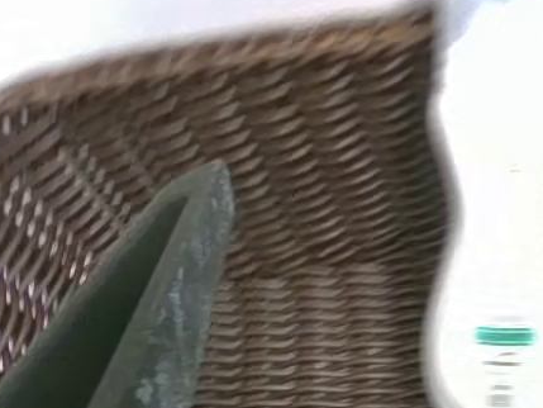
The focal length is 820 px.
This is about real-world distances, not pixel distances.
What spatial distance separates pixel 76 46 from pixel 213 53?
0.049m

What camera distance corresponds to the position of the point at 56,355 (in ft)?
0.304

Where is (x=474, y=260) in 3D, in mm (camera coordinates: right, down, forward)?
(58, 16, 231)

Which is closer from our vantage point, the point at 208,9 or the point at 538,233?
the point at 538,233

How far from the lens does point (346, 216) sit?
0.317 meters

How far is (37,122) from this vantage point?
29.8cm

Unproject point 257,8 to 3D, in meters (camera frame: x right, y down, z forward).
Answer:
(-0.003, -0.064, 0.276)

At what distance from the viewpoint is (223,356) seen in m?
0.327

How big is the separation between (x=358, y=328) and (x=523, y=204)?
0.360 feet

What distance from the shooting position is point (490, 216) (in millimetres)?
226

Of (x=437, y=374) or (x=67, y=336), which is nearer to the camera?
(x=67, y=336)

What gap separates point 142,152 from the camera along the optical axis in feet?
1.006

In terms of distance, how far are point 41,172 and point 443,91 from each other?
0.151 m

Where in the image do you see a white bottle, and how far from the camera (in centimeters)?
(504,264), 22.7 centimeters

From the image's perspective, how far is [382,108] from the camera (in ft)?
0.920

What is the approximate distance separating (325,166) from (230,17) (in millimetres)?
62

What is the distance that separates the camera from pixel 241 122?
29.1cm
